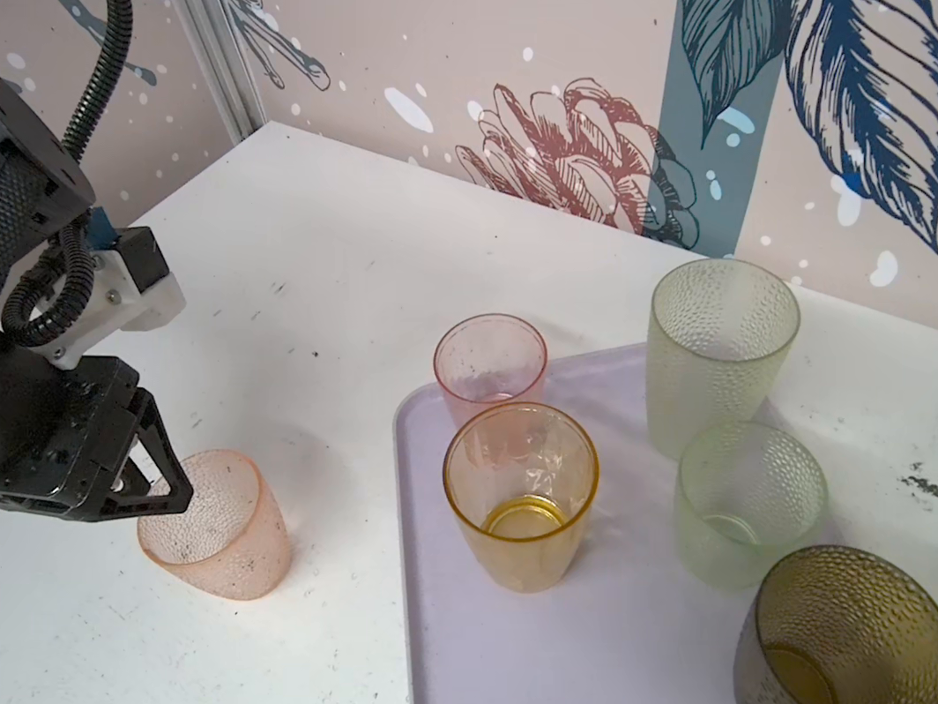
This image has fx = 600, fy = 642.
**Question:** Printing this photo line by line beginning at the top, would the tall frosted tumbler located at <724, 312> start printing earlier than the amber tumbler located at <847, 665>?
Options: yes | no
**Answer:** yes

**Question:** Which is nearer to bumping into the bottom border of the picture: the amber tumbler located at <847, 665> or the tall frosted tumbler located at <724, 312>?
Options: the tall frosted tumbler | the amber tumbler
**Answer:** the amber tumbler

